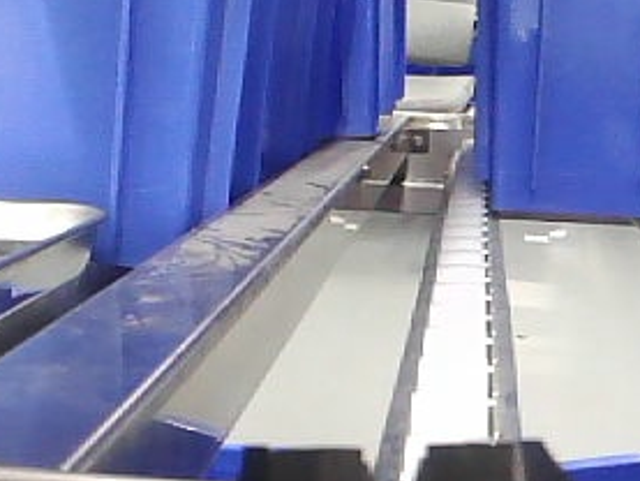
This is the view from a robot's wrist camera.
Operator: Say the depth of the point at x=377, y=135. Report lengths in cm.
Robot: 91.6
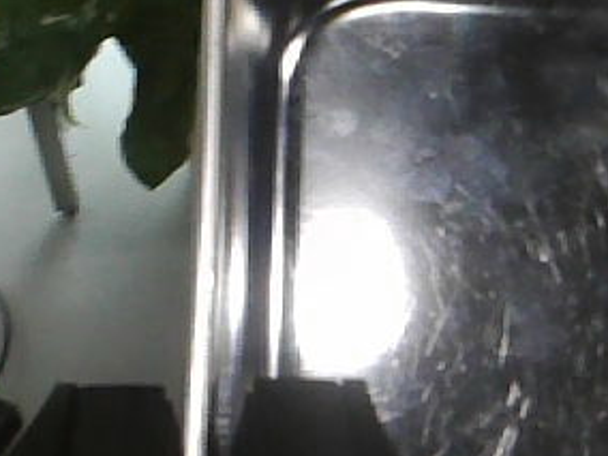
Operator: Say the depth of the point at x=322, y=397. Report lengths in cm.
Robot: 10.7
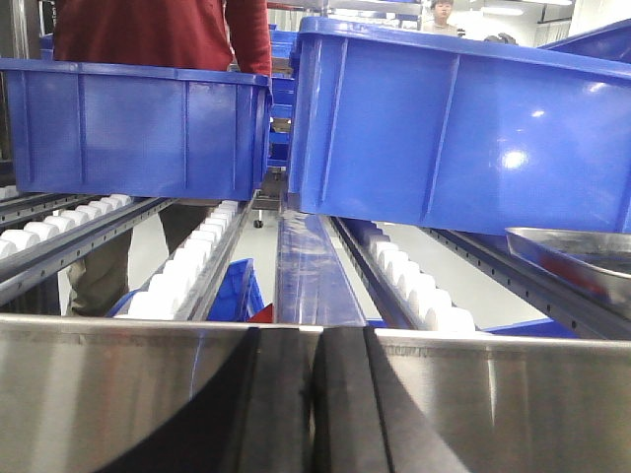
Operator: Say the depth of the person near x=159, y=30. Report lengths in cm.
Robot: 88.8
